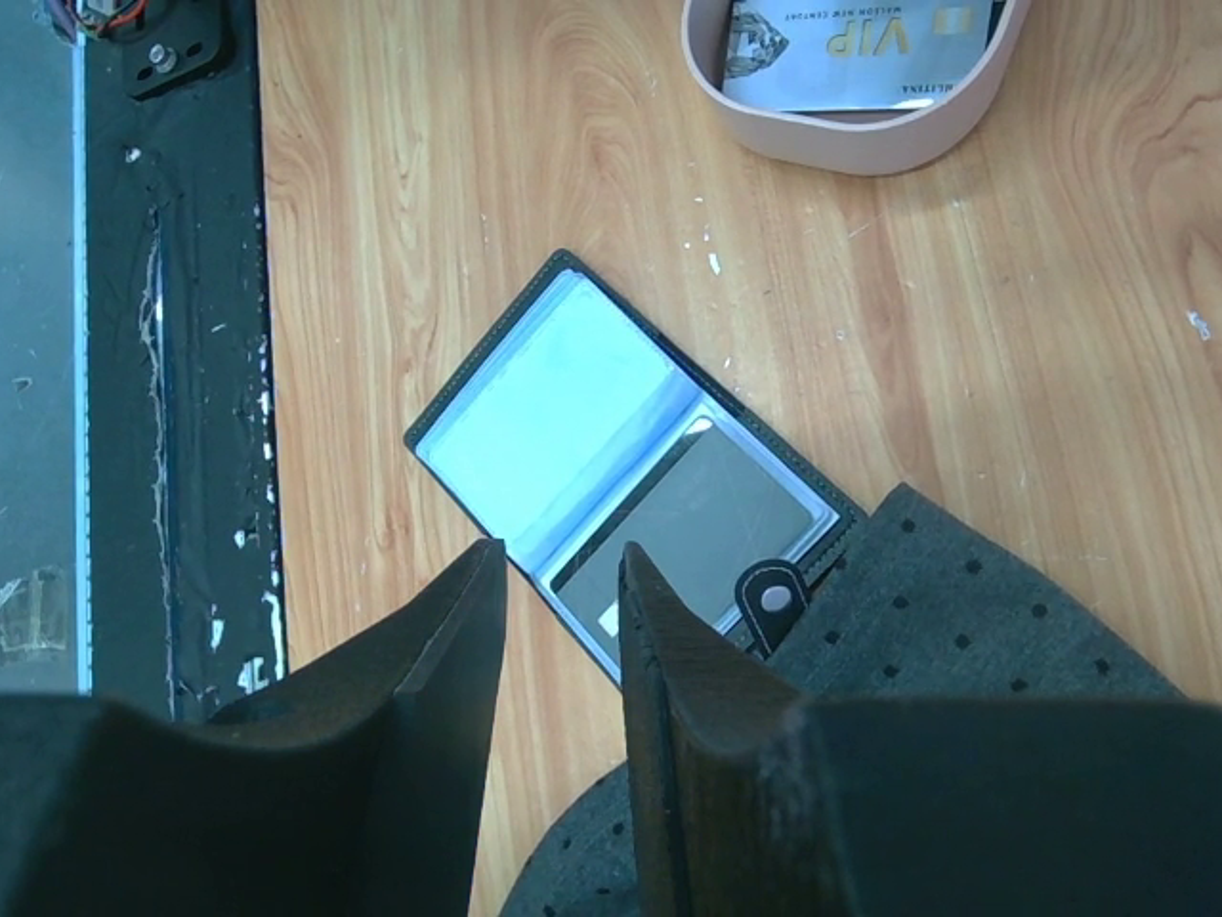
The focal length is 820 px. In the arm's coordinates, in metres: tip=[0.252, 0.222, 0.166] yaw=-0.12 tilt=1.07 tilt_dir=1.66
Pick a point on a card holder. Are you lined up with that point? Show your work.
Card holder: pixel (581, 438)
Spot straight below the gripper: (720, 573)
Error right in the image ~ -0.051 m
Error up in the image ~ 0.050 m
Image right, in the arm's axes = (cos(yaw), sin(yaw)) = (cos(-0.12), sin(-0.12)) = (0.993, -0.120)
Image up, in the arm's axes = (-sin(yaw), cos(yaw)) = (0.120, 0.993)
Move = error right * image right + error up * image up = -0.051 * (0.993, -0.120) + 0.050 * (0.120, 0.993) = (-0.045, 0.056) m
Target = tip + move = (0.252, 0.222) + (-0.045, 0.056) = (0.207, 0.278) m
Length of the move = sqrt((-0.045)**2 + 0.056**2) = 0.072 m
Lined up (within 0.02 m)? 0.072 >= 0.02, so no
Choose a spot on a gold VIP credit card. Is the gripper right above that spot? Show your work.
Gold VIP credit card: pixel (823, 56)
Spot straight below the gripper: (720, 573)
Error right in the image ~ 0.043 m
Error up in the image ~ 0.175 m
Image right, in the arm's axes = (cos(yaw), sin(yaw)) = (cos(-0.12), sin(-0.12)) = (0.993, -0.120)
Image up, in the arm's axes = (-sin(yaw), cos(yaw)) = (0.120, 0.993)
Move = error right * image right + error up * image up = 0.043 * (0.993, -0.120) + 0.175 * (0.120, 0.993) = (0.064, 0.169) m
Target = tip + move = (0.252, 0.222) + (0.064, 0.169) = (0.316, 0.391) m
Length of the move = sqrt(0.064**2 + 0.169**2) = 0.181 m
Lined up (within 0.02 m)? 0.181 >= 0.02, so no
